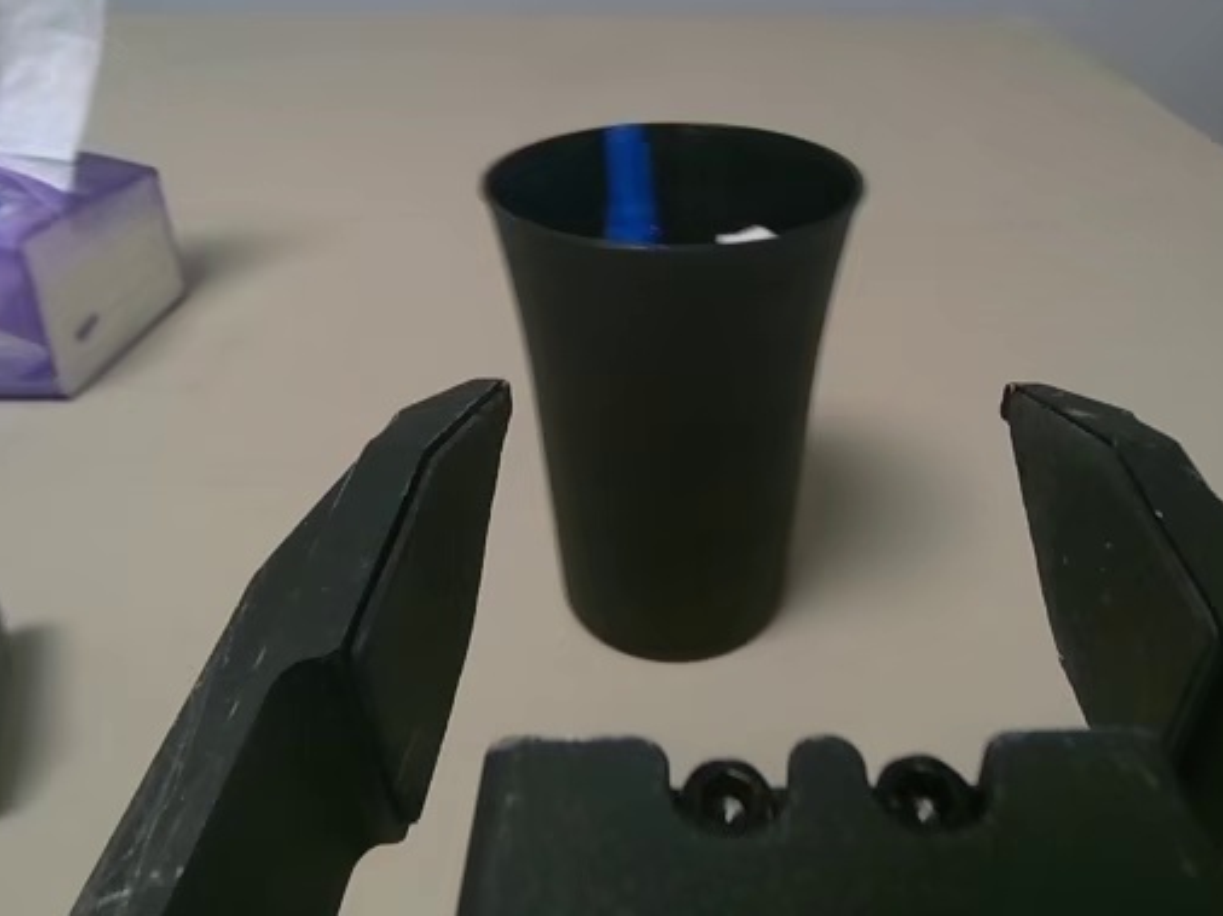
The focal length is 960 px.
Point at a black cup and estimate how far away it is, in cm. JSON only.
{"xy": [675, 380], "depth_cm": 19.0}
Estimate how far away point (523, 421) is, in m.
0.33
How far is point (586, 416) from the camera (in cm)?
20.3
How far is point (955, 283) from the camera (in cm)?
42.8
